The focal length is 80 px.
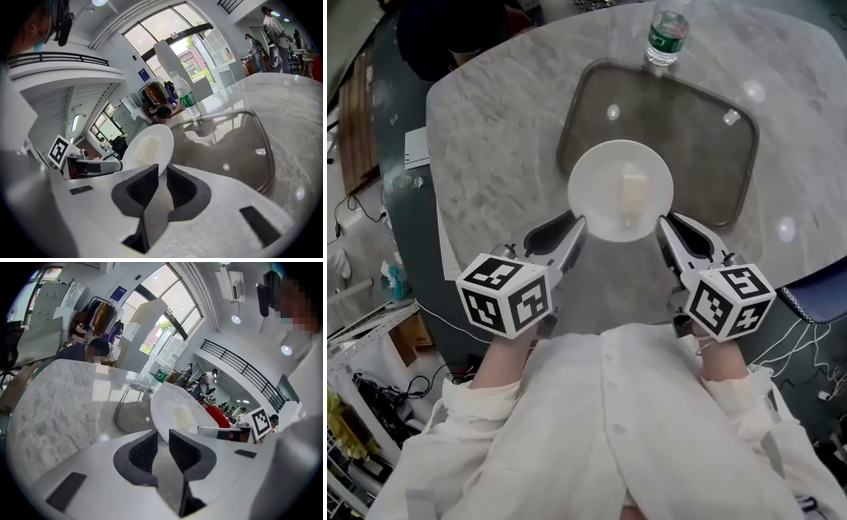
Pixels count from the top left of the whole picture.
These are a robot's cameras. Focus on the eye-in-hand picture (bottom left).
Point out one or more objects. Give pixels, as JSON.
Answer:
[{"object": "food", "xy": [183, 415]}, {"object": "plate", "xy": [169, 405]}]

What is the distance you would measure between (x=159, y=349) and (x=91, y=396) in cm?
392.7

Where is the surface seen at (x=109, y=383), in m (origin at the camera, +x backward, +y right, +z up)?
(-0.265, -0.210, 0.034)

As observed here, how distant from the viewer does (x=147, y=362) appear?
10.786 feet

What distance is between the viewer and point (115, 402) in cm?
21.9

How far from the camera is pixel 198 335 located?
371.0 cm

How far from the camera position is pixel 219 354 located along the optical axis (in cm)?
373.4

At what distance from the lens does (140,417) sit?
0.234 metres

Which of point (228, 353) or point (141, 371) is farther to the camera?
point (228, 353)

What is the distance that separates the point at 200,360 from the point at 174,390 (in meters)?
5.837

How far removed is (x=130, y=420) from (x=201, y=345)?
19.363ft

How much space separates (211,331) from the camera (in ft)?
12.757

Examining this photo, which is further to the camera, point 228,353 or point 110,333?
point 228,353

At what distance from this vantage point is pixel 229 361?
334.8 cm

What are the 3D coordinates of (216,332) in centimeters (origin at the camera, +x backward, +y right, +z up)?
(-374.8, 370.5, 403.8)

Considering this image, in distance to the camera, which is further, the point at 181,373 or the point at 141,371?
the point at 181,373

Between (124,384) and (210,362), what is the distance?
5.058 meters

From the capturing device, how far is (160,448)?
185 millimetres
